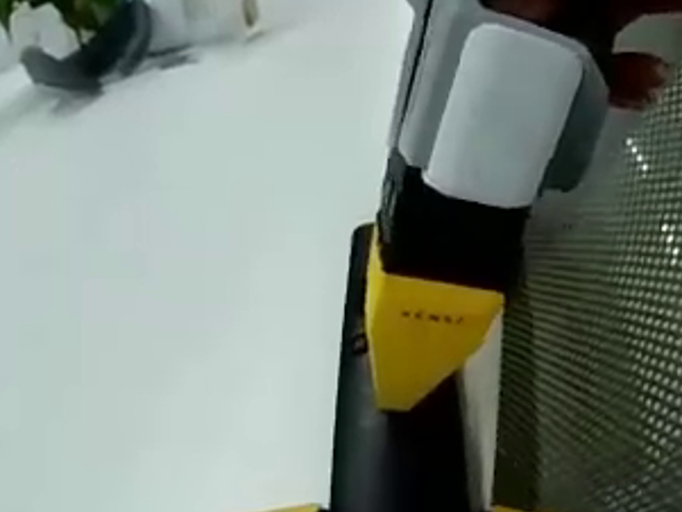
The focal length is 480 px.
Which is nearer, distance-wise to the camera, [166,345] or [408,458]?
[408,458]

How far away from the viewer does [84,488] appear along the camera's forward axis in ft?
0.46

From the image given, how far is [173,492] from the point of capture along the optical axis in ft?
0.46

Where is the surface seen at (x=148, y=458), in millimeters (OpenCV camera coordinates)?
(-70, 70, 149)

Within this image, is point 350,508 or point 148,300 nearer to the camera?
point 350,508

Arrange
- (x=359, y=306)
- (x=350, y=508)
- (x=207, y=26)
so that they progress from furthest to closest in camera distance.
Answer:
(x=207, y=26)
(x=359, y=306)
(x=350, y=508)

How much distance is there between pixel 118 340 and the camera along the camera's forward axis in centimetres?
19.4

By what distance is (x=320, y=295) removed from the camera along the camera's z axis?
20.0cm

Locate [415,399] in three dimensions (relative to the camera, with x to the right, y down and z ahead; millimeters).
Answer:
(17, 35, 110)

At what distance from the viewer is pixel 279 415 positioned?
0.16 meters

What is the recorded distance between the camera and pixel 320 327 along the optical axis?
0.19 meters

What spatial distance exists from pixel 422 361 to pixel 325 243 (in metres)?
0.13

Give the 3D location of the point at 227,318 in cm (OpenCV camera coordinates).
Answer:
(-4.8, 2.6, 19.7)

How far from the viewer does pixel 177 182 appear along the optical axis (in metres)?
0.29

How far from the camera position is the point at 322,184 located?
0.27 meters

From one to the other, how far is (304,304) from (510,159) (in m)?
0.13

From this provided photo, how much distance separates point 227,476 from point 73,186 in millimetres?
265

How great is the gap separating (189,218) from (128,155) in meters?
0.13

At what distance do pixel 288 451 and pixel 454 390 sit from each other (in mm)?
59

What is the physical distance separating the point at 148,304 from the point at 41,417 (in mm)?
73

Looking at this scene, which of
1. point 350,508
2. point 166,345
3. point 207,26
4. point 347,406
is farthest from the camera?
point 207,26

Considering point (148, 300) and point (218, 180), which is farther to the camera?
point (218, 180)

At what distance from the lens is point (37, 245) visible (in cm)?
26.3
